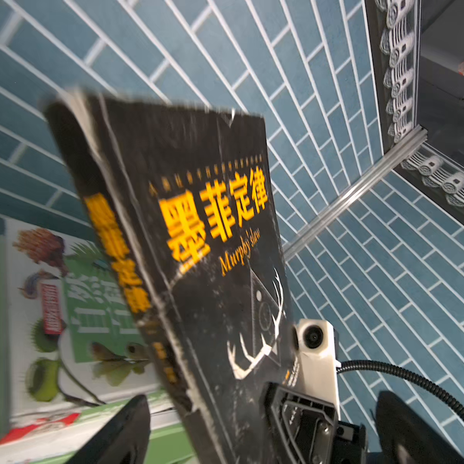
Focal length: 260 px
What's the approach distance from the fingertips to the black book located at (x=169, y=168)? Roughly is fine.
approx. 4 cm

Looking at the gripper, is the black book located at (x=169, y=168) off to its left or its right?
left

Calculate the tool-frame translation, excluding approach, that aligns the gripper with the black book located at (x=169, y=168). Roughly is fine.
3 cm left, 7 cm up

